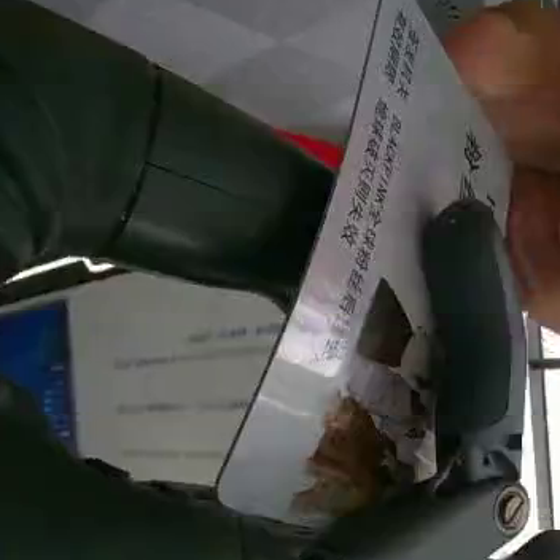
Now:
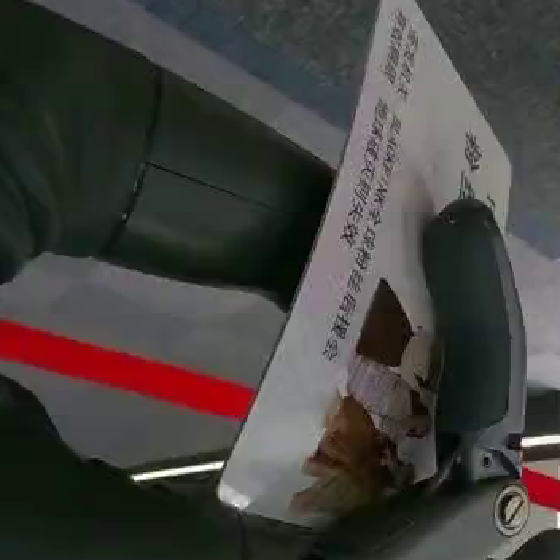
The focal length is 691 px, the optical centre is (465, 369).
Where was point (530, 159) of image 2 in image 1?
out of view
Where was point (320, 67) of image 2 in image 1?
out of view
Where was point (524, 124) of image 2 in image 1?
out of view
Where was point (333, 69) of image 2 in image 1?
out of view
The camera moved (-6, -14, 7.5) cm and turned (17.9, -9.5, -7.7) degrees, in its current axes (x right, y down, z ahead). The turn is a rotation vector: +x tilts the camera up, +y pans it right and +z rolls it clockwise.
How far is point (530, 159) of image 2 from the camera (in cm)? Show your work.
In image 1: out of view, so can't triangulate
Depth by eye ≈ 154.6 cm
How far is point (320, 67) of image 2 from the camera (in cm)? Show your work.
In image 1: out of view, so can't triangulate
Depth by eye ≈ 130.2 cm
